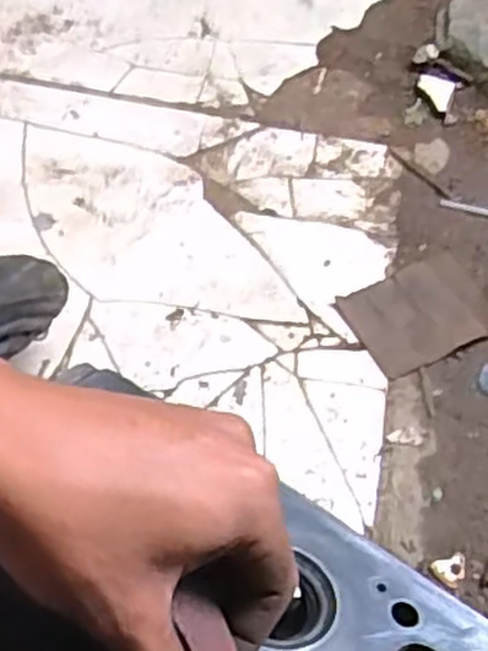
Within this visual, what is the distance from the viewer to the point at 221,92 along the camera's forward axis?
28.29 inches

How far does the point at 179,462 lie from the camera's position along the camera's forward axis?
0.266m

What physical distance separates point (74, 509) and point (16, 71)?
56.7 cm

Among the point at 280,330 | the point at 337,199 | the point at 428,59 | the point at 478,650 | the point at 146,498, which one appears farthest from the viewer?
the point at 428,59

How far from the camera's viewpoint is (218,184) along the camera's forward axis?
0.661m

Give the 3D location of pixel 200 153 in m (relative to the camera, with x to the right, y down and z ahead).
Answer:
(-0.033, -0.131, 0.674)

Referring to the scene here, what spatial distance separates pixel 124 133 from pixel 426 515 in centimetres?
37.6

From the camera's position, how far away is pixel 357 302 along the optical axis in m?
0.594

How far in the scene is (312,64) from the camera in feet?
2.452

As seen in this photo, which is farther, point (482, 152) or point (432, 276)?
point (482, 152)

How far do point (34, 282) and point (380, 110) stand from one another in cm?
35.5

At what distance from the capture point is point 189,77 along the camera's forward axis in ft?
2.389

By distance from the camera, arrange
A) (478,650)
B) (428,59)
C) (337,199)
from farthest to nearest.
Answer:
(428,59) → (337,199) → (478,650)

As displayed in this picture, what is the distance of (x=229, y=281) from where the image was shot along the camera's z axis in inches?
23.49

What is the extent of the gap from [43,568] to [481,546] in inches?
12.28

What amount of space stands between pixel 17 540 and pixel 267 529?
0.079m

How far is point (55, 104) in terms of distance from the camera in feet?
2.292

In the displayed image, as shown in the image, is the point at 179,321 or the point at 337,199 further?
the point at 337,199

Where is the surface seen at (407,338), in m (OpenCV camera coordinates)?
(0.109, 0.010, 0.569)

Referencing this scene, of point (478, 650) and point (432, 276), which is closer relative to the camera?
point (478, 650)

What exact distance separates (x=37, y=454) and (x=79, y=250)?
1.263 ft

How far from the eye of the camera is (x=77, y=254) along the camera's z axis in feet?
2.024

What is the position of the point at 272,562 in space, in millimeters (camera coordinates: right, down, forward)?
(10, 80, 284)
